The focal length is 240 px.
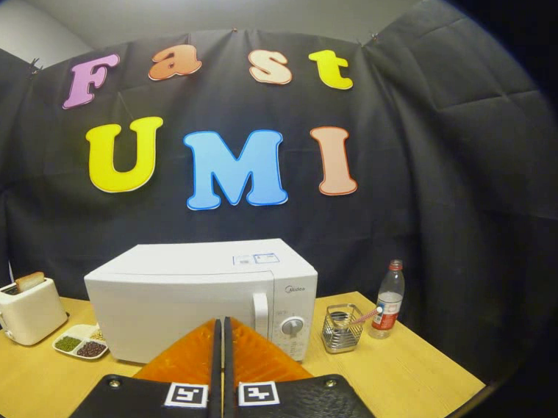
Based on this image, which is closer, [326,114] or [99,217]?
[99,217]

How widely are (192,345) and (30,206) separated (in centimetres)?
100.9

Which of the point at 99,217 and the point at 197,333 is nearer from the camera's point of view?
the point at 197,333

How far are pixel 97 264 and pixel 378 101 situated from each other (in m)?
1.330

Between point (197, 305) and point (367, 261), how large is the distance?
0.708 meters

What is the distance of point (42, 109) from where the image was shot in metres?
0.567

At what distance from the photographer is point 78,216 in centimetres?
63.7

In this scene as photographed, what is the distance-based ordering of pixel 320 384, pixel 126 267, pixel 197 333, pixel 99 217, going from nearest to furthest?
pixel 320 384 < pixel 197 333 < pixel 126 267 < pixel 99 217

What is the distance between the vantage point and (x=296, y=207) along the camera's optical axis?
82.9 centimetres

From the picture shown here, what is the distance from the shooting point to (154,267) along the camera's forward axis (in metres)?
0.372

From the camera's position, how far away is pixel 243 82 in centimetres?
80.6

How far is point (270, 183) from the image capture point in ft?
2.662

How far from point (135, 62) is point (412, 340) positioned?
1437 mm

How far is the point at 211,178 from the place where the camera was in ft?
2.528

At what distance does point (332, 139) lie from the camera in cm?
85.5

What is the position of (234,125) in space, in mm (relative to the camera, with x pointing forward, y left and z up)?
(793, 144, 341)

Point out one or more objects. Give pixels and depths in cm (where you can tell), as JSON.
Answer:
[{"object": "wire-mesh holder", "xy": [342, 328]}, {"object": "plastic bottle", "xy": [388, 301], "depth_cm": 45.0}, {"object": "white microwave", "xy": [190, 295], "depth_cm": 32.7}, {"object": "wooden table", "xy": [411, 383]}, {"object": "round dial", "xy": [292, 328], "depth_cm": 35.9}, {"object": "white toaster", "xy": [28, 308]}]

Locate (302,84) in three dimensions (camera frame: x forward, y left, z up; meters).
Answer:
(0.854, -0.123, 0.572)
